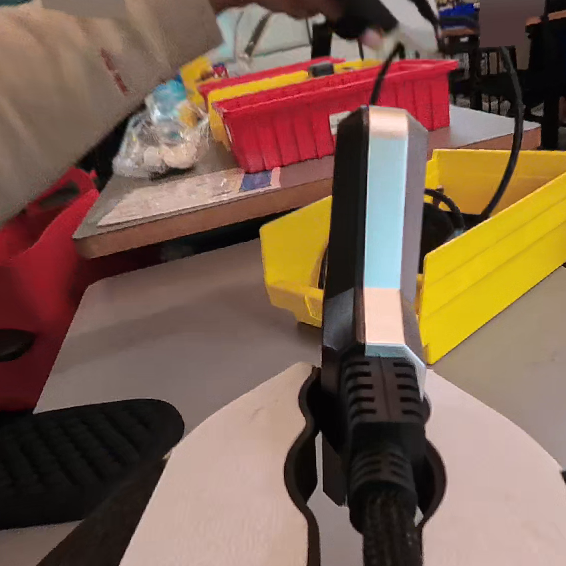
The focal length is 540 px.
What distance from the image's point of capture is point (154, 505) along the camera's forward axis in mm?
83

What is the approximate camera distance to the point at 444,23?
12.587 ft

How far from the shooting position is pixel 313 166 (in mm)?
984

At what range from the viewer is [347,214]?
11.7cm

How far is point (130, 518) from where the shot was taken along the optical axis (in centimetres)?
8.0

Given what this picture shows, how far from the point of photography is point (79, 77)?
1.521 feet

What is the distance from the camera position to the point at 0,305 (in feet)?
2.917

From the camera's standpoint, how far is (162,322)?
677 mm

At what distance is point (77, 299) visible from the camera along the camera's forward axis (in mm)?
931

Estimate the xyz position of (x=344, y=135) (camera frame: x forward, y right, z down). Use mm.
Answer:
(125, 15, -29)
